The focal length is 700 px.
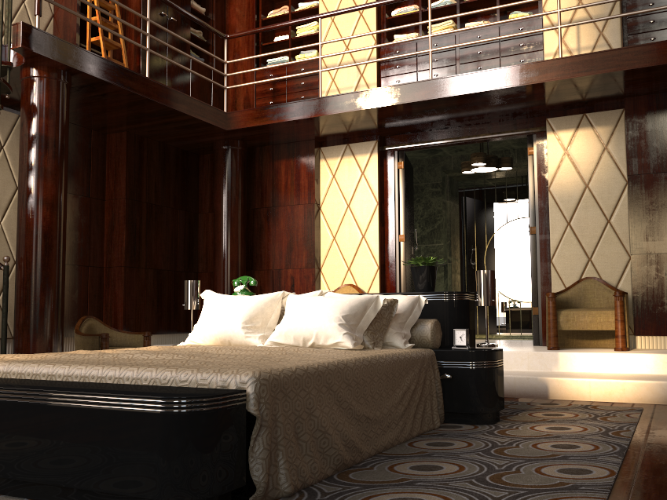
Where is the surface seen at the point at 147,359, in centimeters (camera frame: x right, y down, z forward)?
(-68, 40, 253)

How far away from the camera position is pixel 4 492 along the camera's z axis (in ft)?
6.77

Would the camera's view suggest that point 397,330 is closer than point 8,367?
No

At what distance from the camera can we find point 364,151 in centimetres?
645

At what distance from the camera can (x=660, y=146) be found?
526 centimetres

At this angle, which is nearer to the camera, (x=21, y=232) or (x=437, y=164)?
(x=21, y=232)

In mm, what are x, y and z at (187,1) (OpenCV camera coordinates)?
(-1428, -2425, 6830)

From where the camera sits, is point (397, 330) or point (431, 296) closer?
point (397, 330)

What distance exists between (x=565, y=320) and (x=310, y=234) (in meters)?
2.47

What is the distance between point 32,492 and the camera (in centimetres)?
201

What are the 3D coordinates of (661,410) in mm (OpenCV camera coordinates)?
(1815, 893, 3861)

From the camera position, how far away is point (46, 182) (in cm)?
458

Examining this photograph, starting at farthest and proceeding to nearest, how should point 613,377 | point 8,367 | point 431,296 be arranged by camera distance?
1. point 613,377
2. point 431,296
3. point 8,367

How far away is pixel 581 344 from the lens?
17.6ft

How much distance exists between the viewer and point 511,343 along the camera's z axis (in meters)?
6.37

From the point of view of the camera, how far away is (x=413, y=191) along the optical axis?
719 centimetres

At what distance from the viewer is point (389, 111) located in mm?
5730

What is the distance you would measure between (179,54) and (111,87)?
1750 mm

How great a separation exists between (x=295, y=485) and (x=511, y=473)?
76cm

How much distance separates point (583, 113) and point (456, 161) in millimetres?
2170

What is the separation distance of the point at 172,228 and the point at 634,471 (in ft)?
17.0

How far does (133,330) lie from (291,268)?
1540mm

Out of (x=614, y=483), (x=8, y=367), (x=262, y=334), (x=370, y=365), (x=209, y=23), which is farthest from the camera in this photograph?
(x=209, y=23)
